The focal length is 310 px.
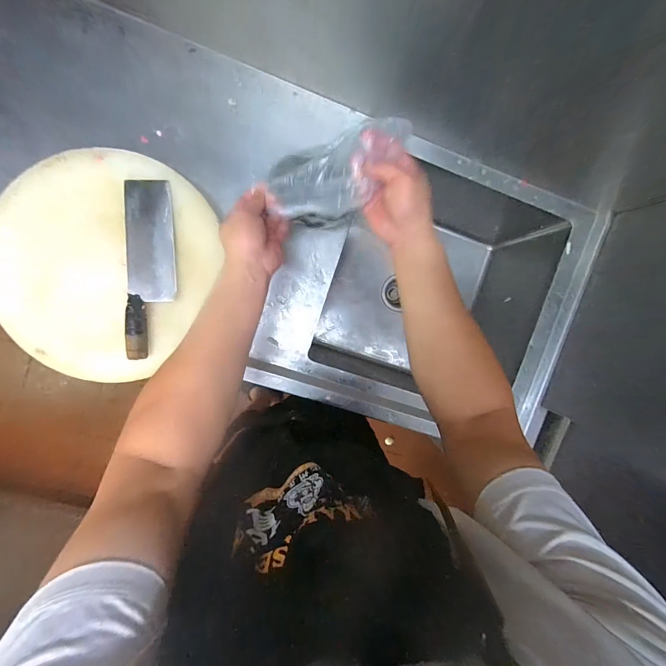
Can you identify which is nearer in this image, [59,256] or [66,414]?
[59,256]

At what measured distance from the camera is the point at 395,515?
31.0 cm

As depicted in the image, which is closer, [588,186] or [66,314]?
[66,314]

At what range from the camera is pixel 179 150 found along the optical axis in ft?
1.85

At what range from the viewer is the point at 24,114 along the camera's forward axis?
52.6 cm

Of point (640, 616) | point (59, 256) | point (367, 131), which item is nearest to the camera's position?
point (640, 616)

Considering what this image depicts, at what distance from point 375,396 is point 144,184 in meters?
0.57

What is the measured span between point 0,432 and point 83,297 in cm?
126.9

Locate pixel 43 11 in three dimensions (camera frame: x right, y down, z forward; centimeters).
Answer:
(-46.6, -51.8, 49.9)

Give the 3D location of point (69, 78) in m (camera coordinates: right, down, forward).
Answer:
(-0.444, -0.429, 0.522)

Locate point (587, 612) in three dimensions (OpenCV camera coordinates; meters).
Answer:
(0.158, 0.173, 0.193)

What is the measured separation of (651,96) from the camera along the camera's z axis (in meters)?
0.50

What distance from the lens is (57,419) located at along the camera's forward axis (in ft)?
4.23

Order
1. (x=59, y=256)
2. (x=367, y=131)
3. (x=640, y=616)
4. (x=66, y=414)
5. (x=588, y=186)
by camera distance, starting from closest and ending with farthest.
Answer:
(x=640, y=616) < (x=367, y=131) < (x=59, y=256) < (x=588, y=186) < (x=66, y=414)

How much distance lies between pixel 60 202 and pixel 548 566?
773 mm

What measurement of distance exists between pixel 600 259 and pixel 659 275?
16.3 cm

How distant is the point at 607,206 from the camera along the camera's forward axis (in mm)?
598

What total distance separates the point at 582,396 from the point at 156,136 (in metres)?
1.09

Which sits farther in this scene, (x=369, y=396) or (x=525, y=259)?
(x=525, y=259)

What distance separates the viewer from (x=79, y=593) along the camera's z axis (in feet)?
0.63

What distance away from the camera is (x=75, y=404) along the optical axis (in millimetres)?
1303

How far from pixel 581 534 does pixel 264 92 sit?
74.6cm

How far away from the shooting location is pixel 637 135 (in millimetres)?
530
